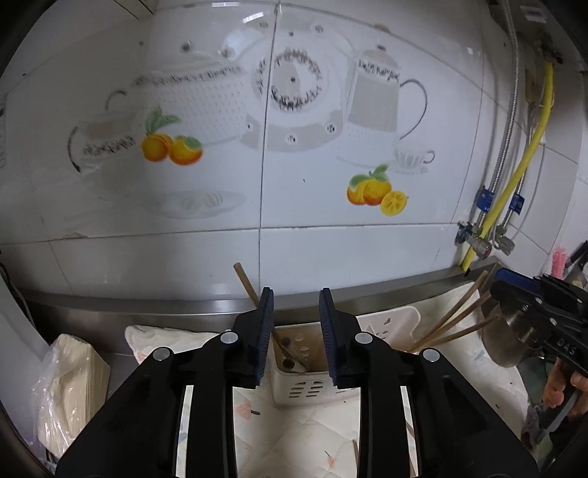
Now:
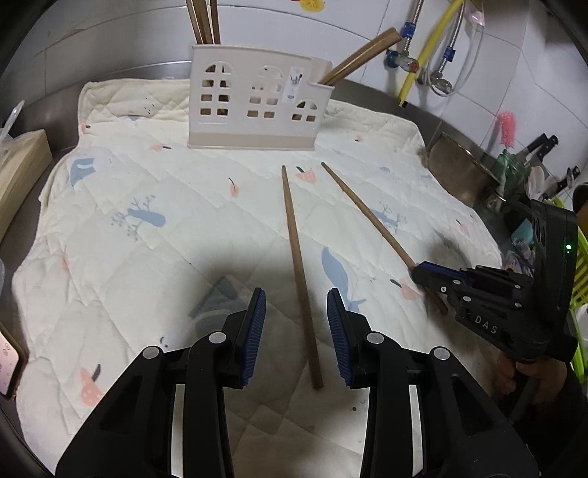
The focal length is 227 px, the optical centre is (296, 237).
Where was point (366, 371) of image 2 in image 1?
on the gripper
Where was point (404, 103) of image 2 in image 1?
[467, 271]
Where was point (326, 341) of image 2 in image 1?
out of view
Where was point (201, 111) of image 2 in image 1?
[289, 397]
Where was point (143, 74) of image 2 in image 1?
[199, 322]
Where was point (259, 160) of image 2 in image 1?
[344, 421]
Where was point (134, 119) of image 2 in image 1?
hidden
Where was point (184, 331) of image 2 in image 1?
out of view
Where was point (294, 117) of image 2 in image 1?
hidden
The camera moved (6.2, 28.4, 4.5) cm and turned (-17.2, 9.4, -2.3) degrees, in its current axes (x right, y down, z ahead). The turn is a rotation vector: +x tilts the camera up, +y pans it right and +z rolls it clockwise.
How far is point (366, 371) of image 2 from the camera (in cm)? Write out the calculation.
Match in image 1: it moves with the camera, so can't triangulate
Depth: about 6.5 cm
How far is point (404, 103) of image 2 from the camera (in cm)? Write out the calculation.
Match in image 1: (467, 271)
Lens distortion: too large to triangulate
Depth: about 43.3 cm
